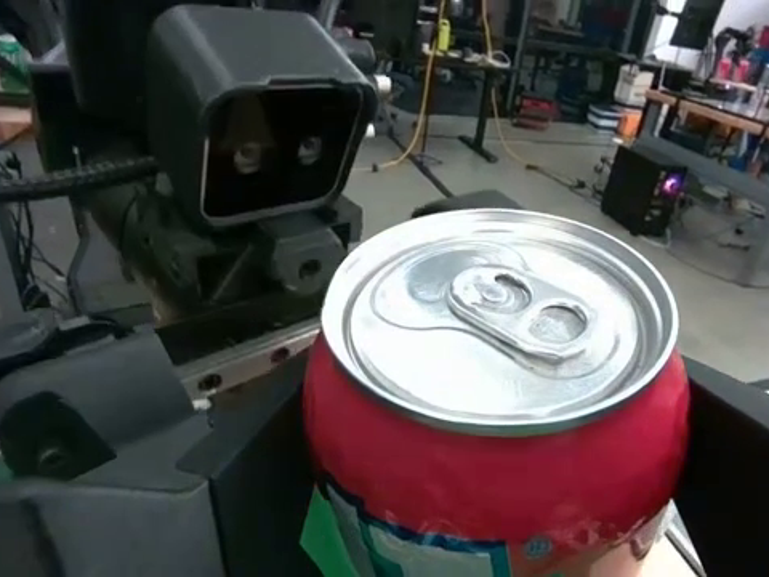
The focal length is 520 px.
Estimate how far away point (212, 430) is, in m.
0.07
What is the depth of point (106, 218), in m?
0.18
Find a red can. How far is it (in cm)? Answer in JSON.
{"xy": [499, 385], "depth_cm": 7.0}
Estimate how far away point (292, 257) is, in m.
0.15
